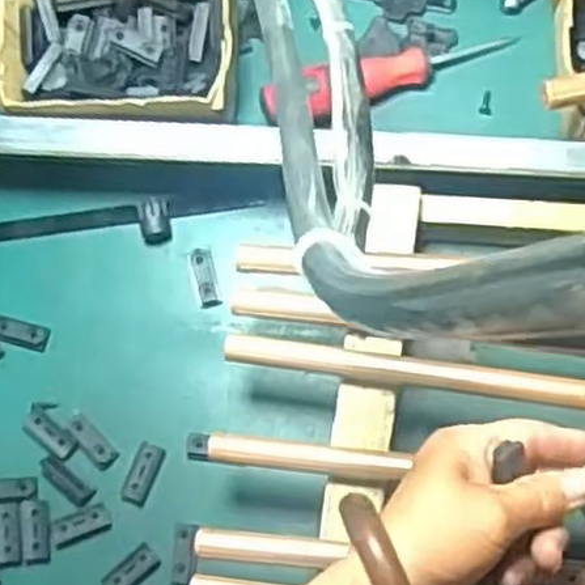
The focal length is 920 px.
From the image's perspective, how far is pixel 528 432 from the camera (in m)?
0.421

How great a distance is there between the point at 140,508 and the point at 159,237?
170mm

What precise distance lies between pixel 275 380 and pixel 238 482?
0.066m

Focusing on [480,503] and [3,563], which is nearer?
[480,503]

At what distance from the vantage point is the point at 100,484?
56.7 centimetres

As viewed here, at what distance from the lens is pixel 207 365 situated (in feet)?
1.887

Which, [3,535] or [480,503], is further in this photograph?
[3,535]

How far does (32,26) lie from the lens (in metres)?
0.605

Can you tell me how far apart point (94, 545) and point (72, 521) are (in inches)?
0.78

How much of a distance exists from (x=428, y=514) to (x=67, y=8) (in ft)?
1.322

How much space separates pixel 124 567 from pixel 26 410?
0.381 ft

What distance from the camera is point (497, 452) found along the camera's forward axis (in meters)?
0.407

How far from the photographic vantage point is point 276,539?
49.8cm

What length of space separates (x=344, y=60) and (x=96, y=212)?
0.261 metres

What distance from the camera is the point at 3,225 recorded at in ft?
1.999

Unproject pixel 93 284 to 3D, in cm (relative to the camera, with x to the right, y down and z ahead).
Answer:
(-12.5, -0.3, 60.2)

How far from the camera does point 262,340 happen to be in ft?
1.714

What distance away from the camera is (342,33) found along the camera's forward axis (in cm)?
39.7

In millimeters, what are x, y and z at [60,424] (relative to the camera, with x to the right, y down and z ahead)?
(-143, 83, 580)

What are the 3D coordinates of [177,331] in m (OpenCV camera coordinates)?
(-0.071, 0.026, 0.582)
